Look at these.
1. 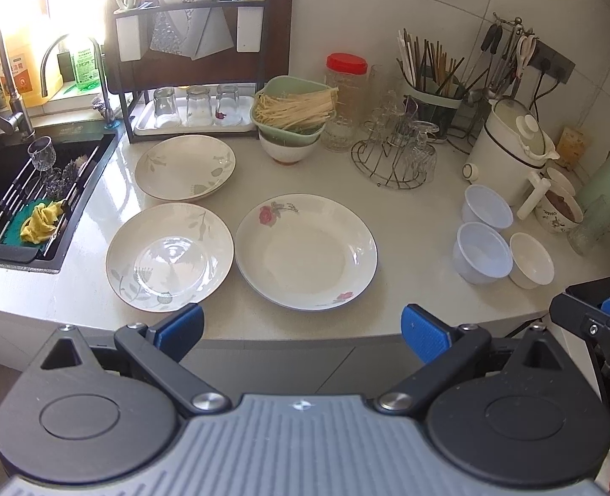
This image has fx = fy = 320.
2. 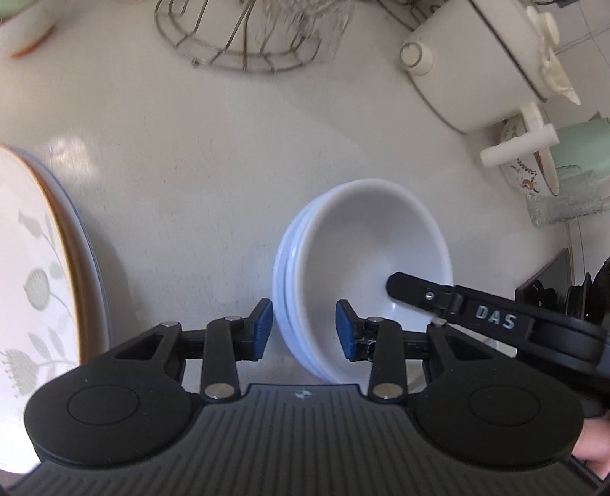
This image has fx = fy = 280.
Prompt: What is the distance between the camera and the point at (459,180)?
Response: 29.8 centimetres

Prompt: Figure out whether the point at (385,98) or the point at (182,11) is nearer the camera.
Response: the point at (182,11)

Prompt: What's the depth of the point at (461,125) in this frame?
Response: 30.1 centimetres

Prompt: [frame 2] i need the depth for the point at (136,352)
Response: 7.4 centimetres

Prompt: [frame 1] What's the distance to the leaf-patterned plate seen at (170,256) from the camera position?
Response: 43.6 centimetres

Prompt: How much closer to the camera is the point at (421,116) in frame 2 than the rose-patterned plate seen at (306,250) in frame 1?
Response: 18.7 centimetres

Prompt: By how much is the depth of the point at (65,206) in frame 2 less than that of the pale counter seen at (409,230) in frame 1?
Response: 43.7 centimetres

